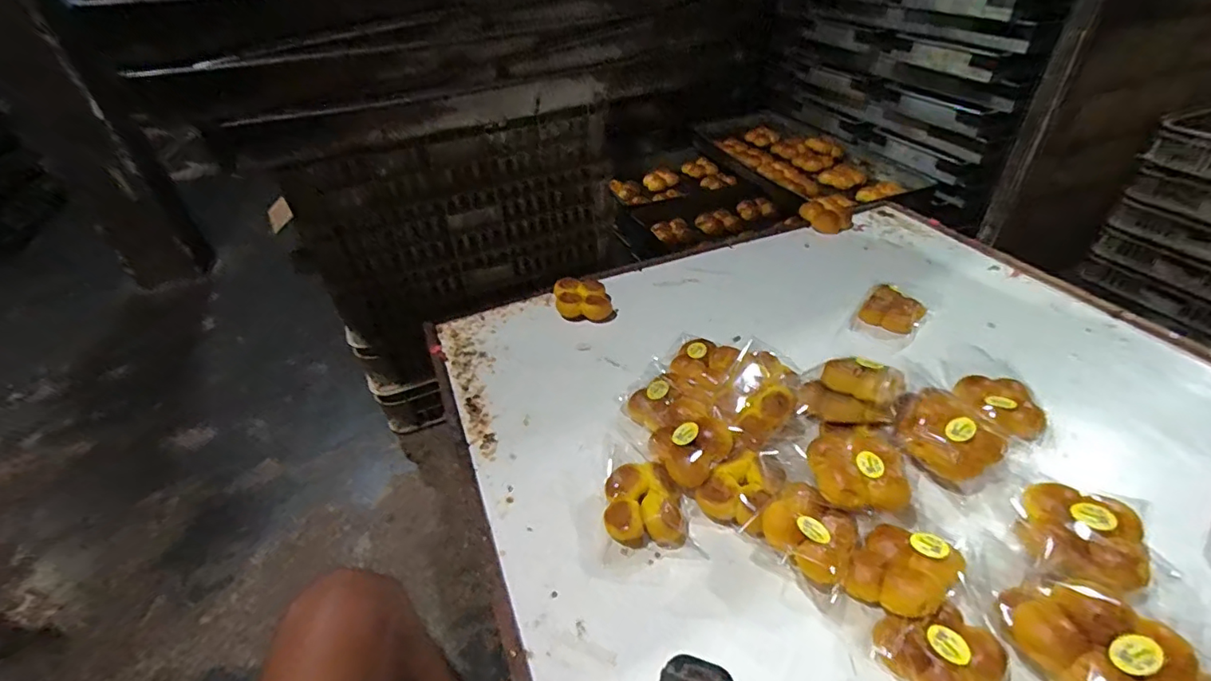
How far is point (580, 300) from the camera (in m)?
1.069
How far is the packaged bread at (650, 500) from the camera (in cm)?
70.8
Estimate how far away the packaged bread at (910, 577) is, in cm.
60.8
